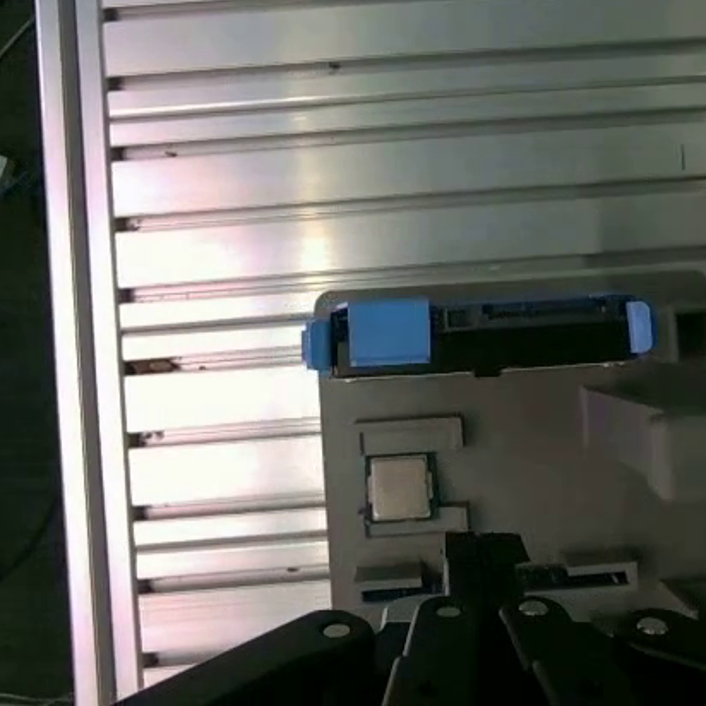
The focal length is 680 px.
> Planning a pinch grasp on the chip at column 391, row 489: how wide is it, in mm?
33 millimetres
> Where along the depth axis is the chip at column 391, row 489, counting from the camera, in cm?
35.7 centimetres
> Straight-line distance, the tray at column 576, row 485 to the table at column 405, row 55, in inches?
10.2 inches
